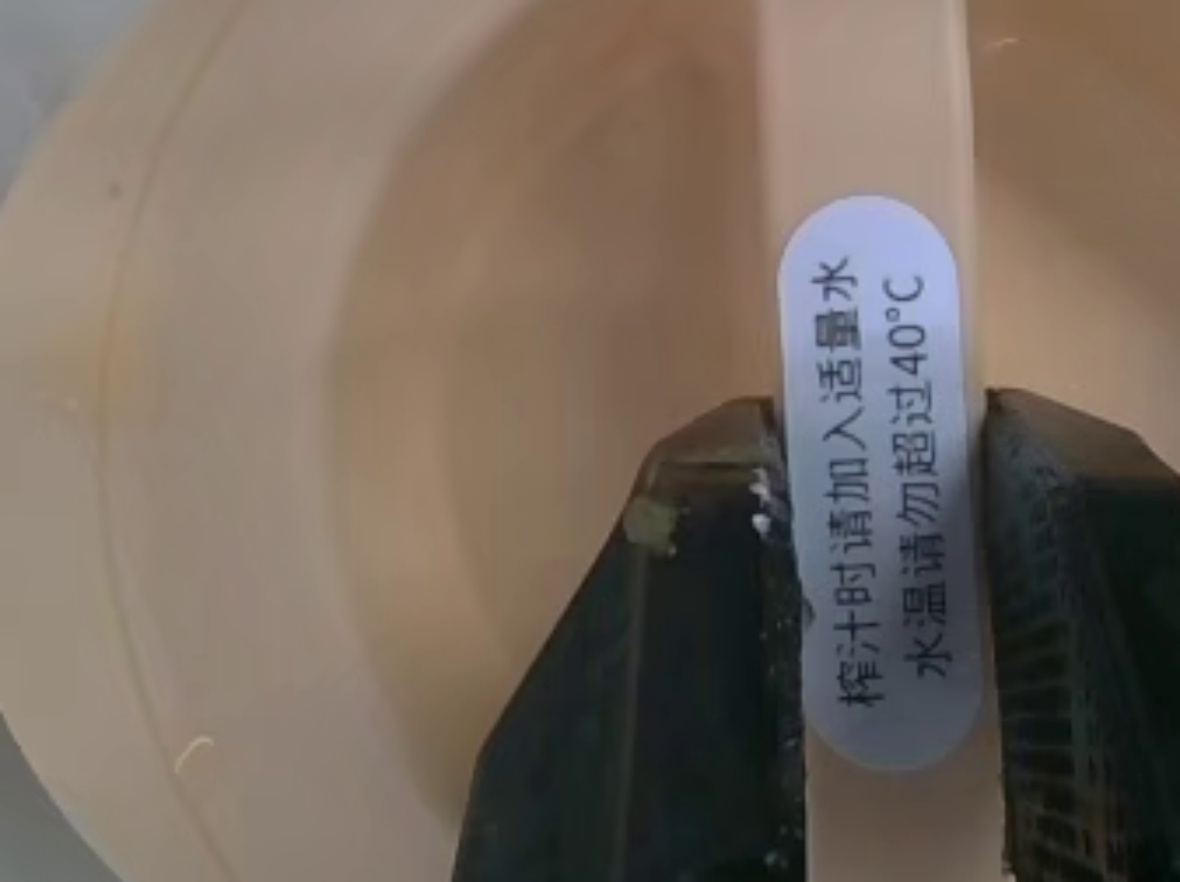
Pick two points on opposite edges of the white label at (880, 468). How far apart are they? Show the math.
Physical size ≈ 4.1 cm
Edge pixels: (866, 197), (896, 766)
Apparent size = sqrt((896 - 866)^2 + (766 - 197)^2) = 570 px
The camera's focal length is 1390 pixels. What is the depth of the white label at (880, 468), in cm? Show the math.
Depth = focal length * physical size / apparent size = 1390 * 4.1 / 570 = 10.0 cm
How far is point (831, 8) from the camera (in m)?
0.11
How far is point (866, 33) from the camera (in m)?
0.11
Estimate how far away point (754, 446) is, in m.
0.09
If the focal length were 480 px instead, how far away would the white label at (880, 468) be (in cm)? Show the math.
Depth = focal length * physical size / apparent size = 480 * 4.1 / 570 = 3.5 cm
